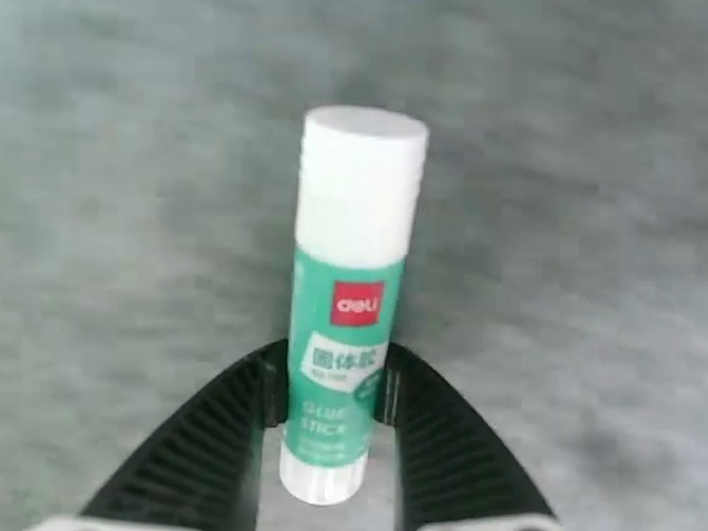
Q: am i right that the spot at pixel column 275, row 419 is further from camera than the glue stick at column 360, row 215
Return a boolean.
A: True
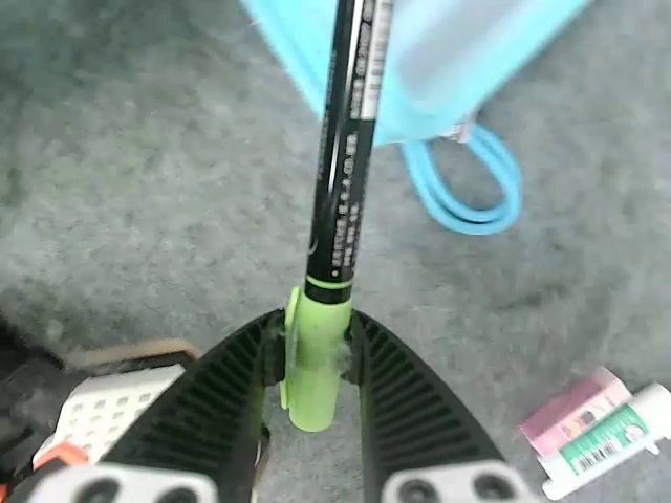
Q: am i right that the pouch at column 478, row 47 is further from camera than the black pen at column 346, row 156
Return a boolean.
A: True
